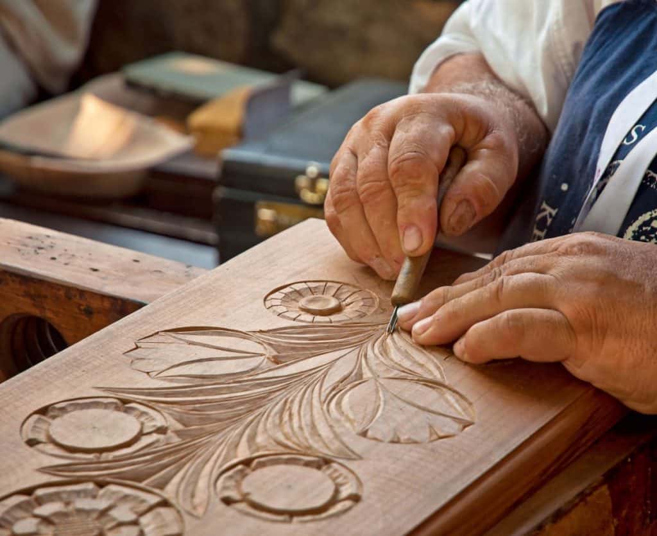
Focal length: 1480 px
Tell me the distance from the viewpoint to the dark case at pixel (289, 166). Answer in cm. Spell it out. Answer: One hundred forty-four centimetres.
